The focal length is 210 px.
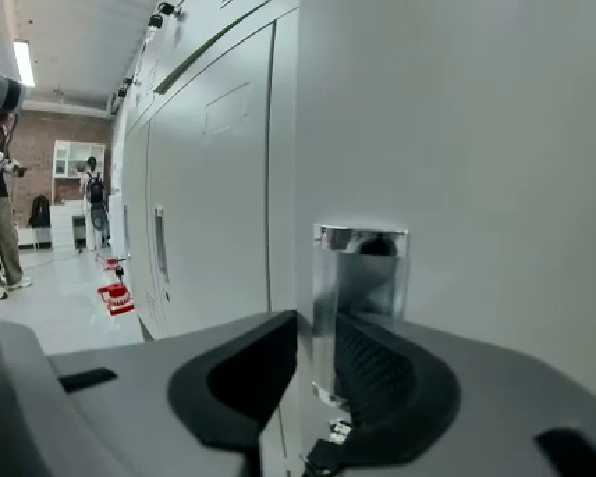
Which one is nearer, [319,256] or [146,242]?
[319,256]

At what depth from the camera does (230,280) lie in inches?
6.69

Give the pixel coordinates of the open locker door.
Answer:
(511, 205)

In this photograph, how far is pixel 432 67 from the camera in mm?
73

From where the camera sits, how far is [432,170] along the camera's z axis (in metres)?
0.085

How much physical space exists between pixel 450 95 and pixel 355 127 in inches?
2.05

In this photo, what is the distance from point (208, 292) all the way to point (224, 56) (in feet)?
0.728

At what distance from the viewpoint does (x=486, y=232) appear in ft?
0.254

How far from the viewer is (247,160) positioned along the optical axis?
0.451 feet

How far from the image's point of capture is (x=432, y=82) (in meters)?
0.075

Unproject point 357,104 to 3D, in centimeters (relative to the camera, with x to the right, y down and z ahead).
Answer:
(3.1, -7.1, 9.5)

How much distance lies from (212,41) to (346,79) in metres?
0.171

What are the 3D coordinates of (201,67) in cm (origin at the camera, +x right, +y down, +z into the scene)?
(-10.6, -17.5, 16.8)

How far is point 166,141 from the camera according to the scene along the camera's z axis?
0.231 meters

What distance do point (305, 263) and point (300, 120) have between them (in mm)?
85

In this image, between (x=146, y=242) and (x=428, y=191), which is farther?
(x=146, y=242)

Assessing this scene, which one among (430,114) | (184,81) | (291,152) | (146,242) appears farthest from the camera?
(146,242)

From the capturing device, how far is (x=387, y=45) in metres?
0.080
